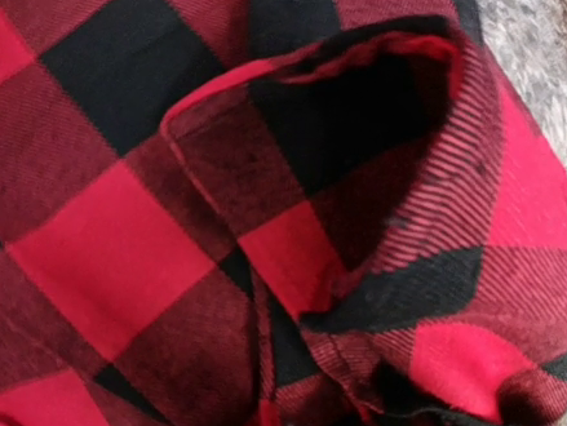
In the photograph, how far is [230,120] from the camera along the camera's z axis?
0.110 meters

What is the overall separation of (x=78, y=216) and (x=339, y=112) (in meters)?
0.072

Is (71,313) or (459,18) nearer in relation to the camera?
(71,313)

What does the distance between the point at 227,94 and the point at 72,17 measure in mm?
49

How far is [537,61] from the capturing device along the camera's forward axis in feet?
0.508

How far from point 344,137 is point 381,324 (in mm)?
49

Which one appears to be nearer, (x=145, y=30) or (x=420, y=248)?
(x=420, y=248)

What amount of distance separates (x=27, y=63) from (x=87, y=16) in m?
0.021

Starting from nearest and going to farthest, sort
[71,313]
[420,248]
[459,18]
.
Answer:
[420,248] < [71,313] < [459,18]

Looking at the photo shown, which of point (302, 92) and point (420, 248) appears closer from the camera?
point (420, 248)

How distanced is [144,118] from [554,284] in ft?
0.347

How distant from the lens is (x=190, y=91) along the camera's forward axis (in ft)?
0.372

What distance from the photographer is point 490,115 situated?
0.225ft

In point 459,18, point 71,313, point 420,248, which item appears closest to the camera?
point 420,248

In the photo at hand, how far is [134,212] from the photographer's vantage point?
0.357 feet

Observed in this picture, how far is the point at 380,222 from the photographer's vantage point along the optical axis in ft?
0.373

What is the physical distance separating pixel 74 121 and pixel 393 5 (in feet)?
0.319

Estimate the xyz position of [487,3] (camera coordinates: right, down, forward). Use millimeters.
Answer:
(82, -83, 150)

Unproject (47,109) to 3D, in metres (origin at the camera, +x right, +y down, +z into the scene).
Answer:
(-0.061, -0.028, 0.102)

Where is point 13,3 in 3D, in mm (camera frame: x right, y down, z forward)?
(-73, -58, 96)

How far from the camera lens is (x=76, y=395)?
11.0 cm

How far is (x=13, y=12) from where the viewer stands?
0.096 metres

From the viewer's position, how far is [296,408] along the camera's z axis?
0.369 feet
